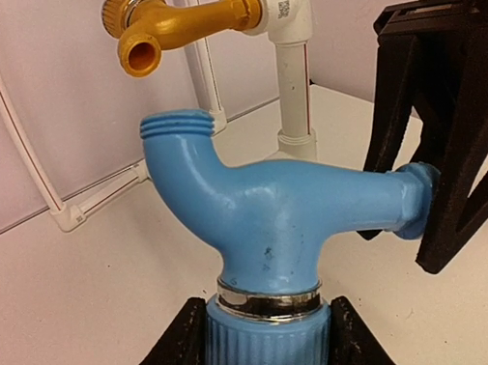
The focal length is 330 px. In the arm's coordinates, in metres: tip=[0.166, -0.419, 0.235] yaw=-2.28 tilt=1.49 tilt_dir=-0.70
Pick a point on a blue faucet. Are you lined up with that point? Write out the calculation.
Blue faucet: pixel (270, 213)
Going straight down, the gripper lands at: (272, 309)
Error right in the picture ≈ 0.003 m
Error up in the picture ≈ 0.005 m
Picture right, in the arm's axes = (cos(yaw), sin(yaw)) = (cos(-2.28), sin(-2.28)) = (-0.651, -0.759)
Picture up, in the arm's axes = (-sin(yaw), cos(yaw)) = (0.759, -0.651)
Move = error right × picture right + error up × picture up = 0.003 × (-0.651, -0.759) + 0.005 × (0.759, -0.651) = (0.002, -0.006) m
New position = tip + move = (0.166, -0.419) + (0.002, -0.006) = (0.168, -0.425) m
Distance to move = √(0.002² + (-0.006)²) = 0.006 m
Lined up (within 0.02 m)? 0.006 < 0.02, so yes
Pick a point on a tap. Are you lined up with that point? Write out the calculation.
Tap: pixel (147, 27)
Going straight down, the gripper lands at: (272, 309)
Error right in the picture ≈ -0.054 m
Error up in the picture ≈ 0.100 m
Picture right, in the arm's axes = (cos(yaw), sin(yaw)) = (cos(-2.28), sin(-2.28)) = (-0.651, -0.759)
Picture up, in the arm's axes = (-sin(yaw), cos(yaw)) = (0.759, -0.651)
Move = error right × picture right + error up × picture up = -0.054 × (-0.651, -0.759) + 0.100 × (0.759, -0.651) = (0.111, -0.024) m
New position = tip + move = (0.166, -0.419) + (0.111, -0.024) = (0.277, -0.443) m
Distance to move = √(0.111² + (-0.024)²) = 0.114 m
Lined up (within 0.02 m)? 0.114 ≥ 0.02, so no
